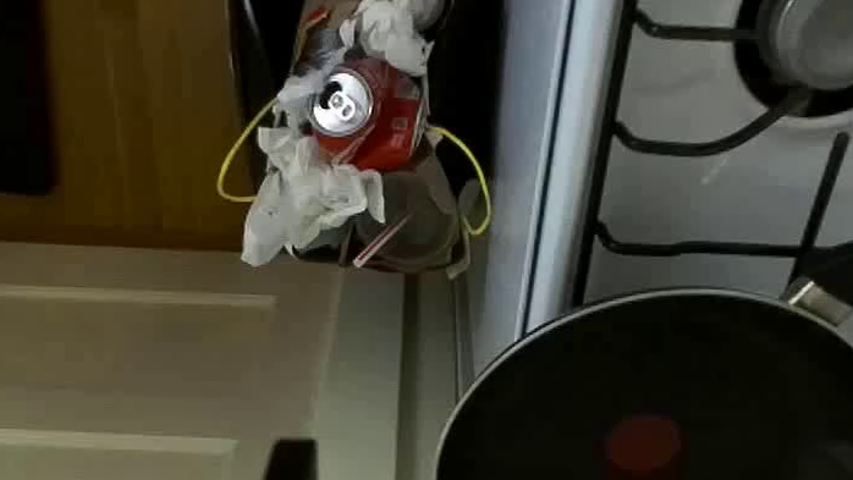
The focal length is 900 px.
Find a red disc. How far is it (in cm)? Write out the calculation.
Position in the image: (643, 446)
Opposite edges: (607, 459), (678, 429)
Size in the image = sqrt((678 - 607)^2 + (459 - 429)^2) = 77 px
Actual size: about 4.8 cm
Distance from the camera = focal length * actual size / size in the image = 900 * 4.8 / 77 = 56.1 cm
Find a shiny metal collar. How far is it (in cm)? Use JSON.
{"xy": [816, 301], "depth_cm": 45.8}
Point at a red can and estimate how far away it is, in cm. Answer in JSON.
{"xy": [391, 114], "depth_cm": 73.5}
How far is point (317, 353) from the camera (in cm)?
138.5
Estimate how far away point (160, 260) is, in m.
1.612
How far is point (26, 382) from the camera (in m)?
1.284
